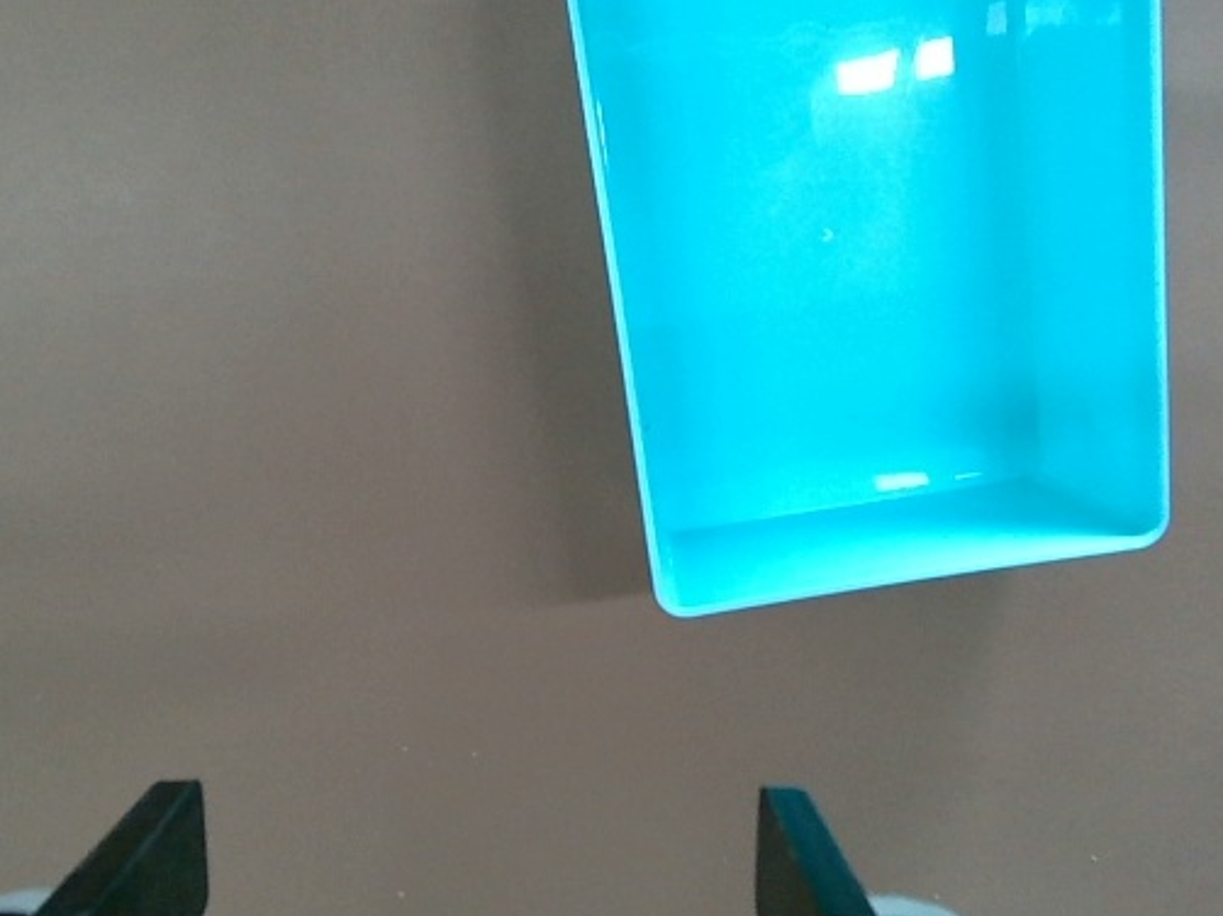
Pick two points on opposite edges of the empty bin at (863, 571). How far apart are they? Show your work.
Real size ≈ 25.7 cm
Edges: (606, 247), (1166, 237)
Size in pixels = √((1166 - 606)² + (247 - 237)²) = 560 px
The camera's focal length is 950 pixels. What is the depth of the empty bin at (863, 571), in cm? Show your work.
Depth = focal length × real size / size in pixels = 950 × 25.7 / 560 = 43.6 cm
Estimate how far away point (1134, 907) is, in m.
0.590
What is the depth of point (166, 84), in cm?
49.1
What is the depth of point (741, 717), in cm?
56.6
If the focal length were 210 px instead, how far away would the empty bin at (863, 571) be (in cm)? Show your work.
Depth = focal length × real size / size in pixels = 210 × 25.7 / 560 = 9.6 cm
